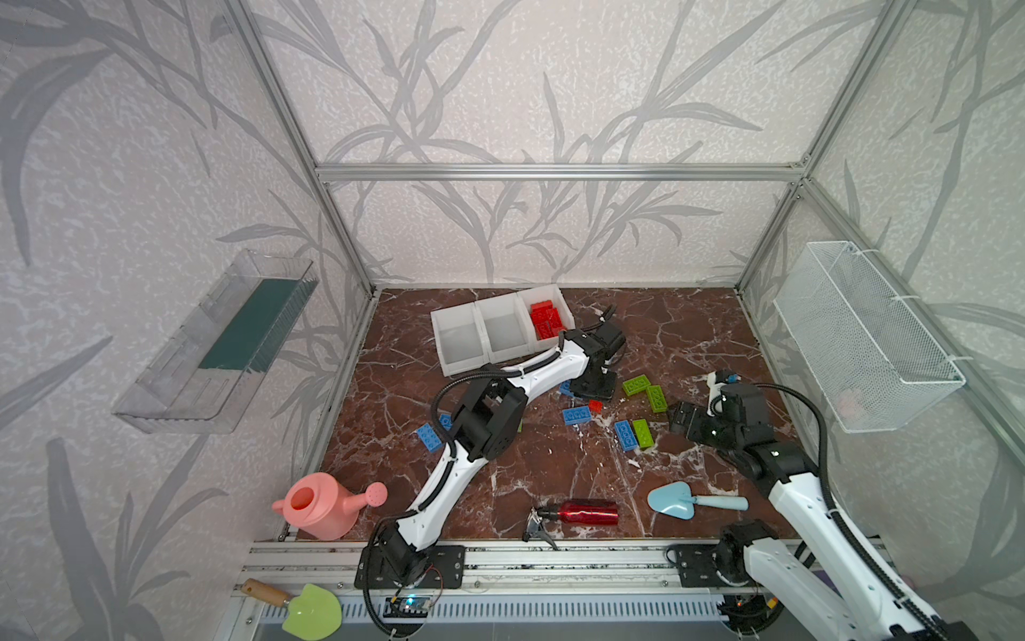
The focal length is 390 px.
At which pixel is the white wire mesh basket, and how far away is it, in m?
(861, 364), 0.802 m
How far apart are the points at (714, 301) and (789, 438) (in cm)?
43.9
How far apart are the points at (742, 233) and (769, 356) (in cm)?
36.0
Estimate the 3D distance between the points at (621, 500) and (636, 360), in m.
0.37
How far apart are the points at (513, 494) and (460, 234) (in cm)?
70.3
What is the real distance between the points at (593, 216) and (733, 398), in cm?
63.6
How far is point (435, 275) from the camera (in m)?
1.25
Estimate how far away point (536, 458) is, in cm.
89.1
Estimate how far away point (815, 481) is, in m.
0.53
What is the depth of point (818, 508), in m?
0.50
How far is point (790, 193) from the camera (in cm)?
99.8
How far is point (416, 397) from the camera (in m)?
0.99
